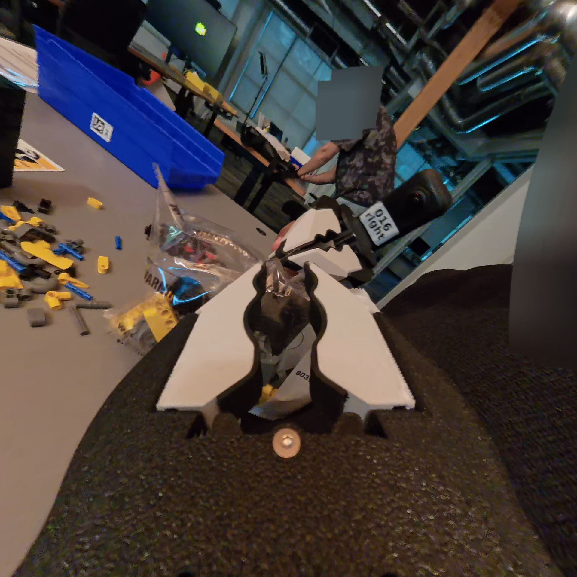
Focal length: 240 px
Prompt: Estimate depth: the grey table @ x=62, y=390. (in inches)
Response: 6.8 inches.

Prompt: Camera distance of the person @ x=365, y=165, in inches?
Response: It's 62.2 inches away.

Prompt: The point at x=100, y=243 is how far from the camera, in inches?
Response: It's 11.4 inches away.

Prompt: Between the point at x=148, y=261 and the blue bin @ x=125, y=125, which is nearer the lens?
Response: The point at x=148, y=261, I think.

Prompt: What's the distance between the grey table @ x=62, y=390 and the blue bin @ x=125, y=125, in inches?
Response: About 18.3 inches.

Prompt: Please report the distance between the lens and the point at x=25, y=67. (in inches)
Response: It's about 19.8 inches away.

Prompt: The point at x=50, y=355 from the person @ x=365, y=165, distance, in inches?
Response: Looks like 69.8 inches.

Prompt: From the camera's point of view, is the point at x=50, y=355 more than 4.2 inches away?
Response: Yep.

